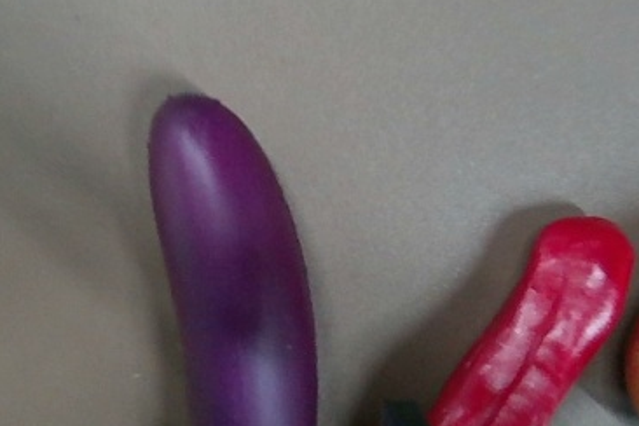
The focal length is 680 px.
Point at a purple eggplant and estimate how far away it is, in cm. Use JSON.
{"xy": [226, 226], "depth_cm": 18.1}
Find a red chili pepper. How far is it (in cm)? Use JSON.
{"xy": [493, 411], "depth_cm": 19.8}
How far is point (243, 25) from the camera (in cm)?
20.8
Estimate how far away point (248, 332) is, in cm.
18.2
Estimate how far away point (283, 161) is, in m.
0.21
